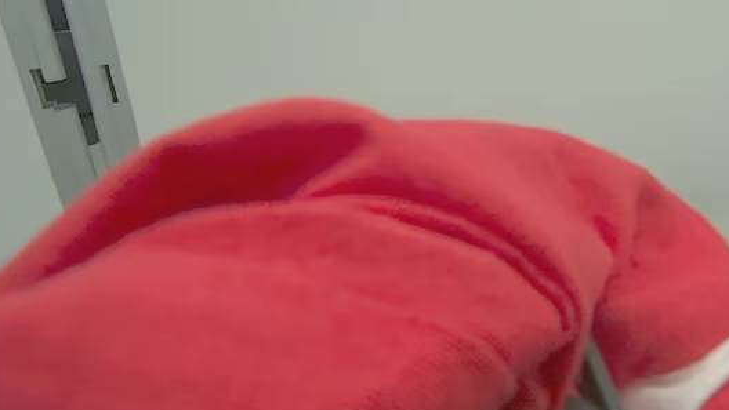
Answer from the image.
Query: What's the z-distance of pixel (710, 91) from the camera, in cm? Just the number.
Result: 90.6
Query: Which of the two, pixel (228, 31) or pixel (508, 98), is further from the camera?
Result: pixel (508, 98)
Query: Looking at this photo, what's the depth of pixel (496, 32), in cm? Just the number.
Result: 78.4
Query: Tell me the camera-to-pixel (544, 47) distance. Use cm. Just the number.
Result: 80.8
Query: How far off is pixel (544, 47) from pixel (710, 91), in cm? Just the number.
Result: 29.1
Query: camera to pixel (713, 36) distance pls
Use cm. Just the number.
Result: 87.4
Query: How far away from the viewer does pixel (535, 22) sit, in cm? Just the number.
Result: 79.3
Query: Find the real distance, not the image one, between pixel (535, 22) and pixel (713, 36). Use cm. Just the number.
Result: 28.6
